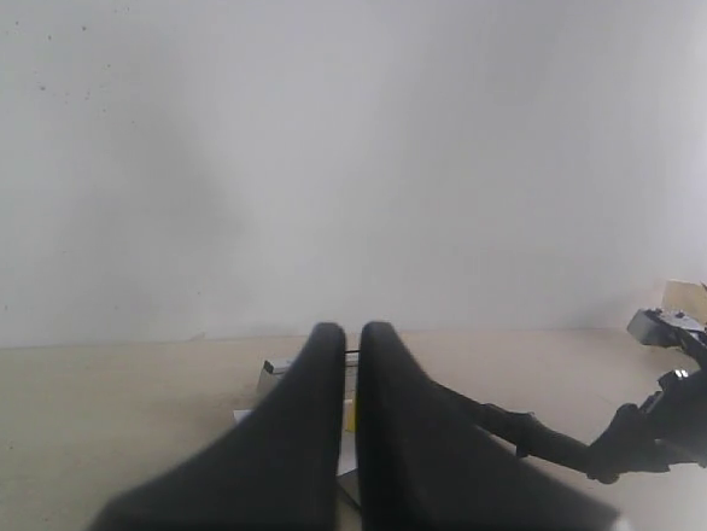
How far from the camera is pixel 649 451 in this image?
48.2cm

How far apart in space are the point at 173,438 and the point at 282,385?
0.53 metres

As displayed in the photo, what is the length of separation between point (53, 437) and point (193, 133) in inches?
13.37

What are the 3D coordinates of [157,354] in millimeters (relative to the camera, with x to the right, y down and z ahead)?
(-238, 107, 716)

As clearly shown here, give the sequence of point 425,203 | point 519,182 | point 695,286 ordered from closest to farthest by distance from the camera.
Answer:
point 425,203
point 519,182
point 695,286

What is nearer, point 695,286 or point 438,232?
point 438,232

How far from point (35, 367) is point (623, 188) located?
3.620ft

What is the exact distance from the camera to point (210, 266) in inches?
29.22

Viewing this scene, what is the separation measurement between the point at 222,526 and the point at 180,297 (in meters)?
0.72

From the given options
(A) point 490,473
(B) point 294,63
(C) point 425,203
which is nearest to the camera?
(A) point 490,473

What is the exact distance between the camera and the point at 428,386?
0.296 ft

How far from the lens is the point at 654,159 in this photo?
1238 mm

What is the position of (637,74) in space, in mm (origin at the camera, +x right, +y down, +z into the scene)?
(535, -360, 1085)

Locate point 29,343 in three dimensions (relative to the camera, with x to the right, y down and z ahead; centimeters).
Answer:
(-35.7, 8.5, 65.4)

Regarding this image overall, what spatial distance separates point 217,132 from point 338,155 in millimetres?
176

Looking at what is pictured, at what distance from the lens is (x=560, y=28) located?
0.93 metres

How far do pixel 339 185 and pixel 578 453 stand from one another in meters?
0.44

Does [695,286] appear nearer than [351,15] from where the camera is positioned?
No

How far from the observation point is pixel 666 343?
51.4cm

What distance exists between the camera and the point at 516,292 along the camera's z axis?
1140mm

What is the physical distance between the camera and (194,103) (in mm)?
647

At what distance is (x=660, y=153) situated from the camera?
1.24m

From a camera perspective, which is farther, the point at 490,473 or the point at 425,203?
the point at 425,203
